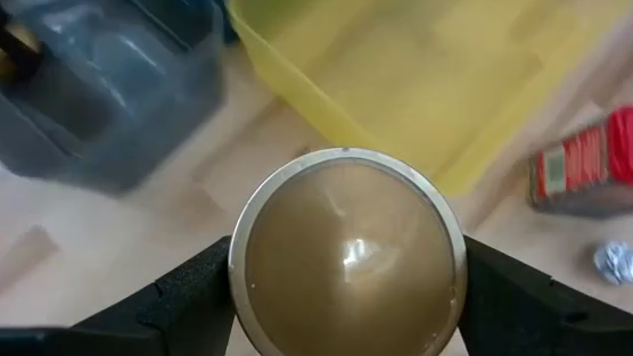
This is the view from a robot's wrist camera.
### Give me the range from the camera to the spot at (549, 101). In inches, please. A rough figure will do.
12 inches from the camera.

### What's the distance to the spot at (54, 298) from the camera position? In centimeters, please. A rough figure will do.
Depth: 23 centimeters.

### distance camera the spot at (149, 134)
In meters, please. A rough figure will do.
About 0.22 meters from the camera.

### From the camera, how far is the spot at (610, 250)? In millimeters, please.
Maybe 256 millimeters.

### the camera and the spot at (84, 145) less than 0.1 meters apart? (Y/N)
N

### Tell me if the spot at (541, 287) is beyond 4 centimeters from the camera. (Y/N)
Y

